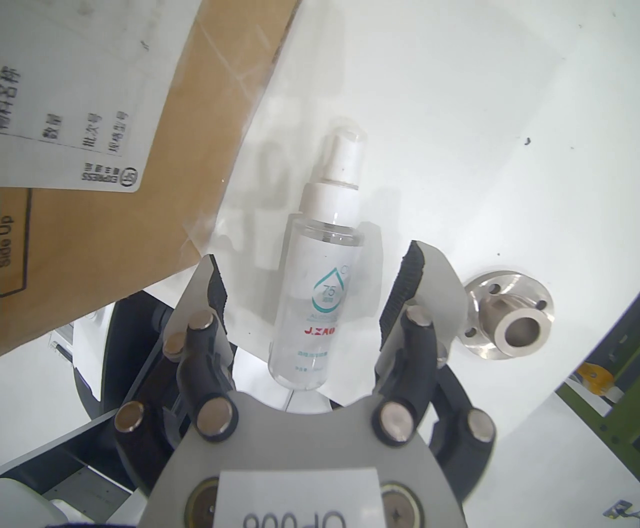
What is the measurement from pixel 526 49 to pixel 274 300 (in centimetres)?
20.8

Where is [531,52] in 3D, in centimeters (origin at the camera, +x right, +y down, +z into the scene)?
(11.9, -10.9, 11.0)

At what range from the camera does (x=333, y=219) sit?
12.3 cm

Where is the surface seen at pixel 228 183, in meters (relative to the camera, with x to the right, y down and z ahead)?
(-0.052, -0.047, 0.155)

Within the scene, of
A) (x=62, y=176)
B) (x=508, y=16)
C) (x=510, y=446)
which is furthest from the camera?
(x=510, y=446)

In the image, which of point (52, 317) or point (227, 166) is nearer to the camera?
point (52, 317)

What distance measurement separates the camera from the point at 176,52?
0.074m

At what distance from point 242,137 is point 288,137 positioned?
27mm

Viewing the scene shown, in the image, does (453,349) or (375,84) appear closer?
(375,84)

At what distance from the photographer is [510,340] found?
0.420ft

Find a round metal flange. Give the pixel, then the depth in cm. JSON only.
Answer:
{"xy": [510, 315], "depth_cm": 12.1}

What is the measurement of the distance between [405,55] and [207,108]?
0.354ft

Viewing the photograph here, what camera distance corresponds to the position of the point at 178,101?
0.278ft

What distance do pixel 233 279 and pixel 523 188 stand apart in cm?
19.0

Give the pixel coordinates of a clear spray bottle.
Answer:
(320,280)

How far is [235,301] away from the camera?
0.175m

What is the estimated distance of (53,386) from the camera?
3.784 feet

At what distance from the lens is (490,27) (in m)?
0.111

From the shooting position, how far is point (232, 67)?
102 mm
